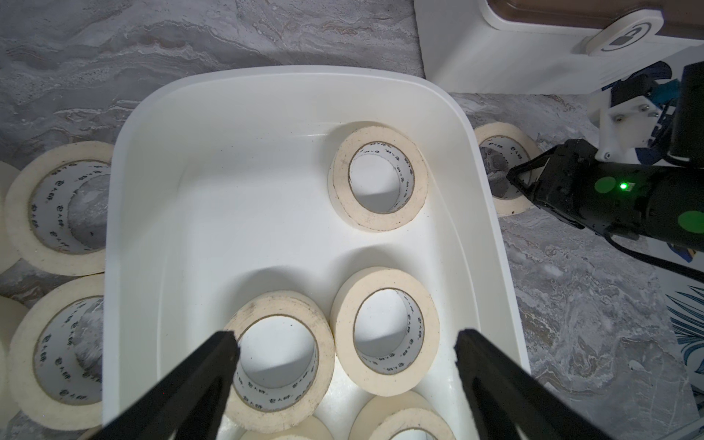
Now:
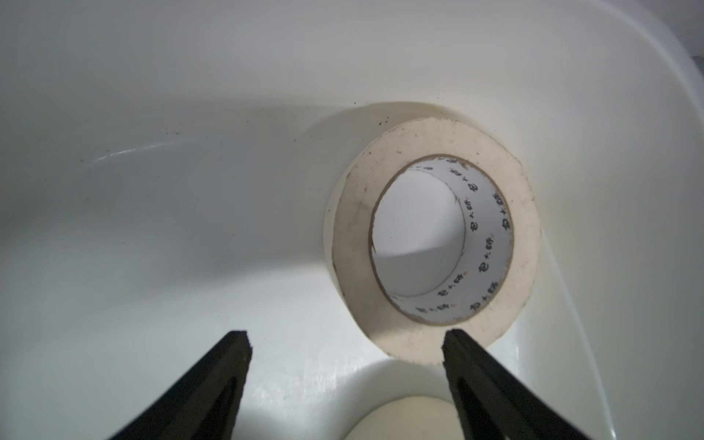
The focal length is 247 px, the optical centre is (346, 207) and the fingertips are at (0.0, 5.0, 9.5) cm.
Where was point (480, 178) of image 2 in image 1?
[397, 151]
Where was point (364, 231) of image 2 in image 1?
[345, 172]
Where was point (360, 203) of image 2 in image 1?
[343, 160]
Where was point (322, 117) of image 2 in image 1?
[326, 129]
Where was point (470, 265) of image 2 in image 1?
[400, 197]
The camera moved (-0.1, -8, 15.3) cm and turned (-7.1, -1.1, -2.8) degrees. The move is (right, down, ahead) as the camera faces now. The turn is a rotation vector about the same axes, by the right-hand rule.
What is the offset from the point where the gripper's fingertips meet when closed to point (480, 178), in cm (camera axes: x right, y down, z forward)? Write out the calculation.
Match in image 1: (397, 151)
Lens distortion: small
With the camera's turn undone = (397, 151) rotated by (7.1, 1.1, 2.8) degrees = (407, 120)
Parallax in x = 407 - 480 = -73 px
Pixels from centre = 407 - 346 = 61 px
Depth = (focal length × move right - pixels from centre × move ahead) / parallax = (247 × (-0.1) - 61 × 15.3) / (-73) = (-24.7 - 933.3) / (-73) = -958 / (-73) = 13.1 cm
Right of the camera = (x - centre x) × depth / focal length = (480 - 346) × 13.1 / 247 = 7.1 cm
Down from the camera = (y - centre y) × depth / focal length = (178 - 207) × 13.1 / 247 = -1.5 cm
From the fingertips = (right, down, depth) - fingertips = (7.1, -1.5, 13.1) - (0.0, 5.0, 9.5) = (7.1, -6.5, 3.6) cm
Between the fingers? no
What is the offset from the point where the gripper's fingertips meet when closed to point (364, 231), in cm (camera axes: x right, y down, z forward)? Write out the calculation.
Match in image 1: (345, 172)
Lens distortion: small, but non-square pixels can throw off triangulation
Estimated depth ≈ 11.5 cm
Right of the camera = (x - centre x) × depth / focal length = (364 - 346) × 11.5 / 247 = 0.8 cm
Down from the camera = (y - centre y) × depth / focal length = (231 - 207) × 11.5 / 247 = 1.1 cm
From the fingertips = (right, down, depth) - fingertips = (0.8, 1.1, 11.5) - (0.0, 5.0, 9.5) = (0.8, -3.9, 2.0) cm
Between the fingers? no
